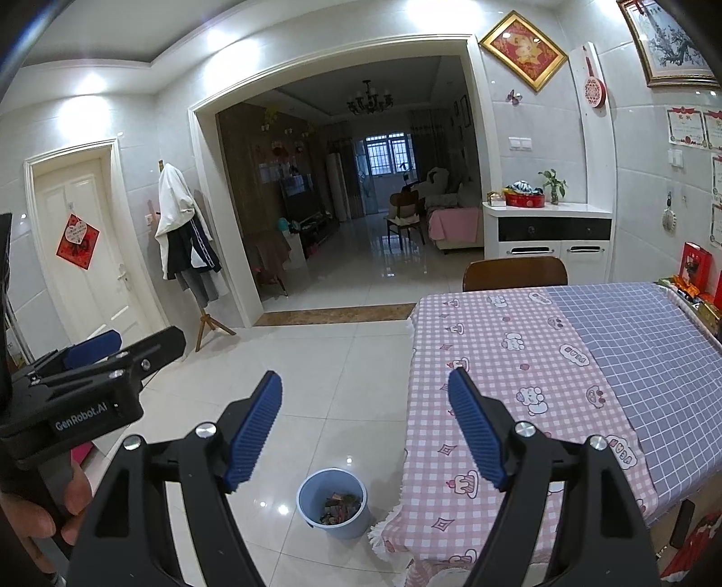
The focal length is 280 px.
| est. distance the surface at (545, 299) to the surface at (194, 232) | 217 centimetres |
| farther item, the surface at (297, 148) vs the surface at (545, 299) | the surface at (297, 148) |
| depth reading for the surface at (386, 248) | 409 centimetres |
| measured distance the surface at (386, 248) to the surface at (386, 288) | 145 centimetres |
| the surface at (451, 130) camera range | 498 centimetres |
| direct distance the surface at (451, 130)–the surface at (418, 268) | 400 centimetres |
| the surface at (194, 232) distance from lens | 176 centimetres |
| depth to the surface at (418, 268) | 316 centimetres |
